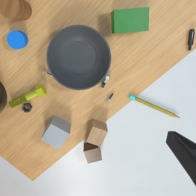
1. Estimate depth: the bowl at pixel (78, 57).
40.8 centimetres.
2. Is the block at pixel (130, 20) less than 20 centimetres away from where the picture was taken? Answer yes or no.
No.
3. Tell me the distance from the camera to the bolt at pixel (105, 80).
42.2 centimetres.
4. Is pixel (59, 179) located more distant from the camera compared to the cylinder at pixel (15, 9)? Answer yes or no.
Yes.
